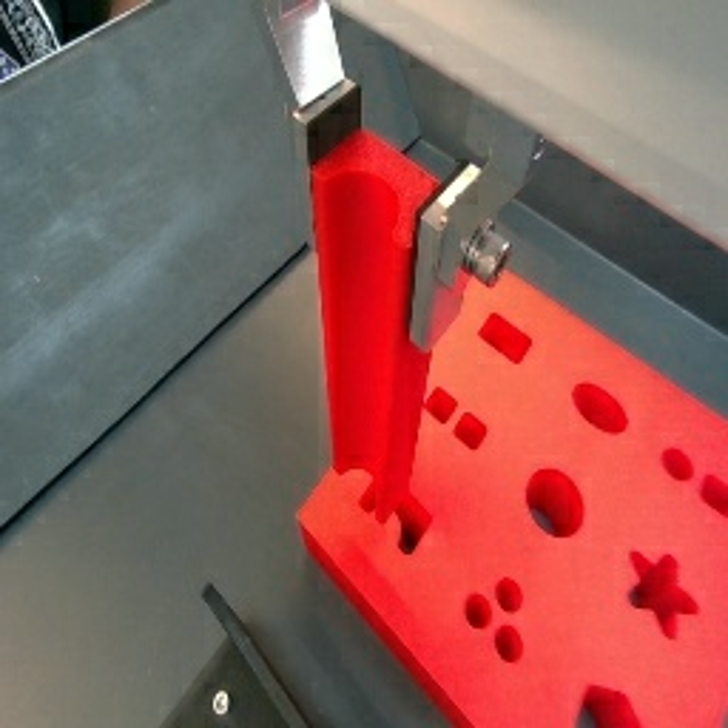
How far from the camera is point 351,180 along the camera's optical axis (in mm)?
127

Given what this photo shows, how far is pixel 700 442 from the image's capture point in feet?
0.960

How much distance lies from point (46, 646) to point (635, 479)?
0.397 meters

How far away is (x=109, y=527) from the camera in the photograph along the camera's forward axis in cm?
33.0

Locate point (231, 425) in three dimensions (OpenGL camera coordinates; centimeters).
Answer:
(-10.2, -3.8, -36.5)

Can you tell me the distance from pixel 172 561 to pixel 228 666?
74 mm

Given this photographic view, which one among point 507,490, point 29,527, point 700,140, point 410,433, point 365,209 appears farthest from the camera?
point 29,527

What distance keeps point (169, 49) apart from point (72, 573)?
13.27 inches

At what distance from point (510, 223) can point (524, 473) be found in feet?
0.810

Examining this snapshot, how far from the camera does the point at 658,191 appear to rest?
0.222 feet

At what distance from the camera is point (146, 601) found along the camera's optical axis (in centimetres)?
30.6

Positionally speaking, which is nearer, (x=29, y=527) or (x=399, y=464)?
(x=399, y=464)

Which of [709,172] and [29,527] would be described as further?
[29,527]

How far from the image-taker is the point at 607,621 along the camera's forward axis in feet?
0.808

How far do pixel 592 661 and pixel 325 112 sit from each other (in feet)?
0.818

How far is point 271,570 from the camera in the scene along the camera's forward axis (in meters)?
0.313

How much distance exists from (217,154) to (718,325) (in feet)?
1.531

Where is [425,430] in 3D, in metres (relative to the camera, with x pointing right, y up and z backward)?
(0.047, -0.034, -0.303)

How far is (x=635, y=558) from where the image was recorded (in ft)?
0.870

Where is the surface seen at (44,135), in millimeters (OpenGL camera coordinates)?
(-249, 137, -351)

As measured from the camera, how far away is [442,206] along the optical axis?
107 millimetres

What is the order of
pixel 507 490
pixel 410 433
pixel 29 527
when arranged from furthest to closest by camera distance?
pixel 29 527 > pixel 507 490 > pixel 410 433

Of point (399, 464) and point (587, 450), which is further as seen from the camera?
point (587, 450)
